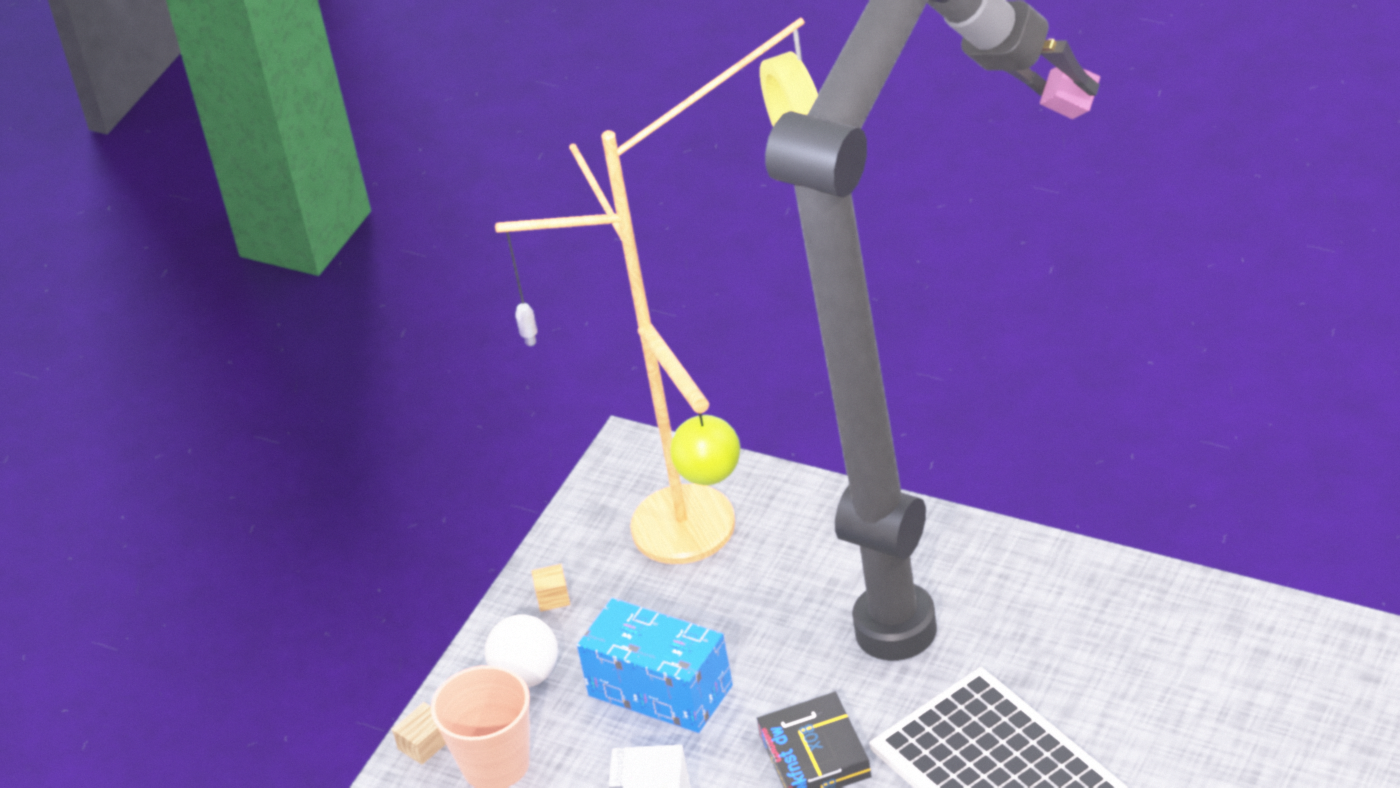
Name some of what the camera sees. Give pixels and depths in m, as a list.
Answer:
- cube (1066, 94): 3.354 m
- ball (705, 451): 3.196 m

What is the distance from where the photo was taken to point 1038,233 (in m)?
4.85

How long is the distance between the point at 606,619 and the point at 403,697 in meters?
1.12

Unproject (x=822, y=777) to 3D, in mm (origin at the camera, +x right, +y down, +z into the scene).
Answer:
(108, 338, 3200)

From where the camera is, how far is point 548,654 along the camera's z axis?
3.32 meters

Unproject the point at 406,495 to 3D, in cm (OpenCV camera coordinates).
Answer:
(-37.5, 13.0, 464.3)

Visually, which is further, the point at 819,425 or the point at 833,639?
the point at 819,425

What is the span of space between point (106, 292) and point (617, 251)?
28.14 inches

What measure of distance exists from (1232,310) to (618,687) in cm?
162.8

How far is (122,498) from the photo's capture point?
4.71m

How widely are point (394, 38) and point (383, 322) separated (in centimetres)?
63.4

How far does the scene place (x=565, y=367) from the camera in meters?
4.78

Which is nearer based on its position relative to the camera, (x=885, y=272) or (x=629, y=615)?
(x=629, y=615)

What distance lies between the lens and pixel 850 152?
9.573ft

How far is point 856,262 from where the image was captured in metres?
3.00

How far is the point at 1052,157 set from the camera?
4.96 meters

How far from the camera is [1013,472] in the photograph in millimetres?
4528
